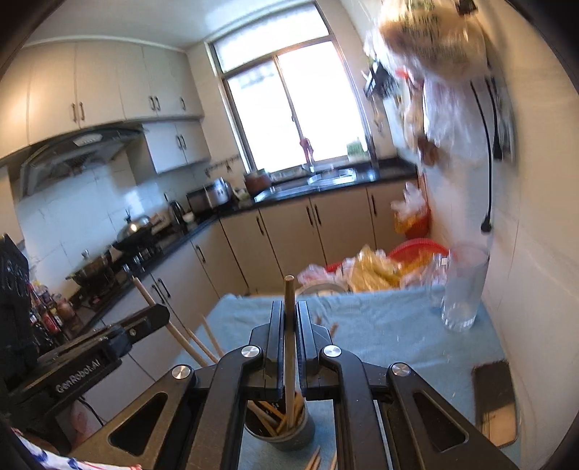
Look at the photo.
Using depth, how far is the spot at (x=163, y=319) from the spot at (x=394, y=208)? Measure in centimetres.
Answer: It comes to 121 cm.
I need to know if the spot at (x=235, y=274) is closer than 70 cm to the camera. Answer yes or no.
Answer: No.
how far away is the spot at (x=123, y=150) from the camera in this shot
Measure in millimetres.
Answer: 1176 mm from the camera.
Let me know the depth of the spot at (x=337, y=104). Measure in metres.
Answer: 1.56 m or so.
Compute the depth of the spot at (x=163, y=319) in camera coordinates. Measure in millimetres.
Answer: It's 150 mm away.
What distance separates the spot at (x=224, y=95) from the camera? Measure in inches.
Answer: I'd say 67 in.
